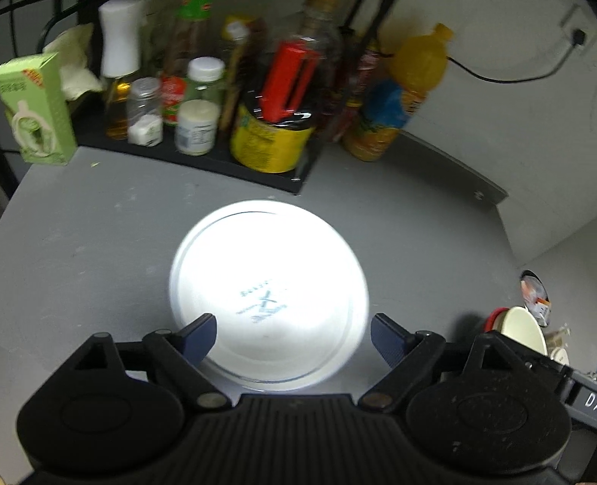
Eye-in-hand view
What distance separates pixel (442, 35) from the camera? (Unit: cm) Just the number.
Answer: 28.7
What distance separates pixel (468, 221) from the camera? (Unit: cm) Just the number.
Answer: 54.6
What distance separates pixel (308, 344) from the camera? (Unit: cm) Just the number.
Answer: 28.7
What distance separates pixel (304, 364) from the camera? (Unit: cm) Just the number.
Answer: 26.6
